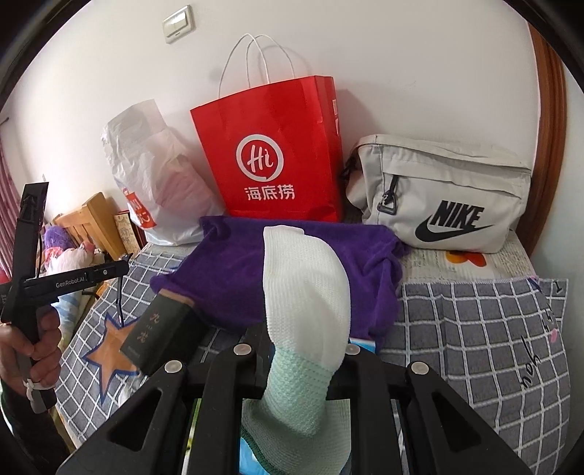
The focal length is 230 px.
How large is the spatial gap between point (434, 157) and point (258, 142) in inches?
10.72

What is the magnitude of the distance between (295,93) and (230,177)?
19.4 centimetres

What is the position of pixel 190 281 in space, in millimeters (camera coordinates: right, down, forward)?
(-178, 55, 345)

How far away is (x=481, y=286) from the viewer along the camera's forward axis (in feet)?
0.841

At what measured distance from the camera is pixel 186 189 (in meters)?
0.401

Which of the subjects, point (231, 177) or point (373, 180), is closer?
point (373, 180)

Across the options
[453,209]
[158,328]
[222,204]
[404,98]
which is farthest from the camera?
[222,204]

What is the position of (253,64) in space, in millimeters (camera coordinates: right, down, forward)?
(-85, -367, 330)

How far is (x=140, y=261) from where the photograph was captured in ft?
1.488

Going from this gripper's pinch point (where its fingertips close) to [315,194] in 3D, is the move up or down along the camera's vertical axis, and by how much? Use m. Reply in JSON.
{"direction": "up", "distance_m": 0.125}

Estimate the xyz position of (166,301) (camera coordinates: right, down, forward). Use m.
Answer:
(-0.179, 0.073, 0.266)

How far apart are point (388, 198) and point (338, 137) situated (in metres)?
0.145

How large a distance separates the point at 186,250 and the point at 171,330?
0.257 m

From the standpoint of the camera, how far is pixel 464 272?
0.288 meters

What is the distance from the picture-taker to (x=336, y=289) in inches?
3.12

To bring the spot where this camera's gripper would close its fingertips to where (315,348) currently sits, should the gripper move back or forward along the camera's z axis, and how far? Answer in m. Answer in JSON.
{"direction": "back", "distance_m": 0.060}

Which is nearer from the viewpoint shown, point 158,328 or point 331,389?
point 331,389

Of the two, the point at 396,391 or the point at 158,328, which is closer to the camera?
the point at 396,391

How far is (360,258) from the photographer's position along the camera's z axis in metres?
0.337

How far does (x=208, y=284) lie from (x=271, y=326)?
313 millimetres

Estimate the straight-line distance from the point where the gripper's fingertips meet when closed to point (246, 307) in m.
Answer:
0.203

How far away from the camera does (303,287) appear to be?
77 millimetres

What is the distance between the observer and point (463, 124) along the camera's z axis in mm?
298

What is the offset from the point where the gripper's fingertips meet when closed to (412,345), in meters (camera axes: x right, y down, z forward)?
(0.138, 0.080, 0.097)

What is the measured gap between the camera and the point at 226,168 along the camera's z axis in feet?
1.238

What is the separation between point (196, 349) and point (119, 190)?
80.1cm

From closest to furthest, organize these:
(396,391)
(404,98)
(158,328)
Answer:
(396,391)
(158,328)
(404,98)
